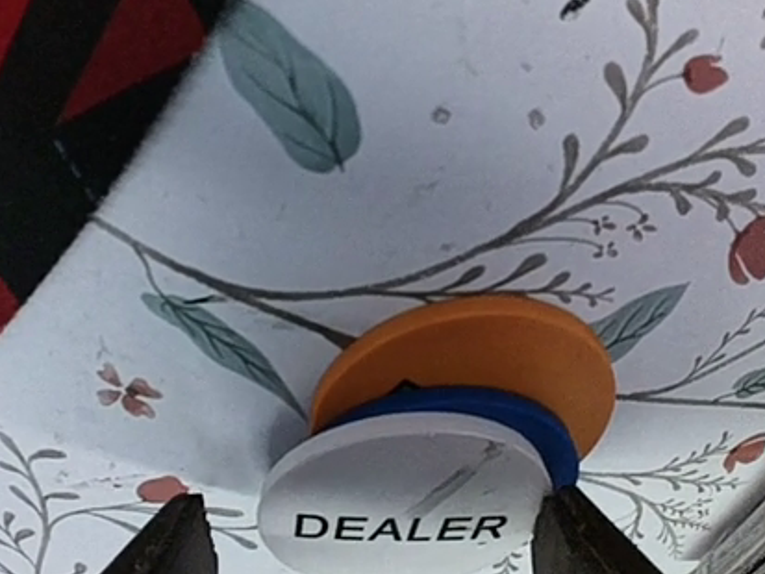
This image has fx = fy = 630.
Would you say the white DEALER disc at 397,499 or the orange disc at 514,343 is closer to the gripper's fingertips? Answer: white DEALER disc
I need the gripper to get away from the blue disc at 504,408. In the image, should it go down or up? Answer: down
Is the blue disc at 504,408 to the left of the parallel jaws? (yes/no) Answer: no
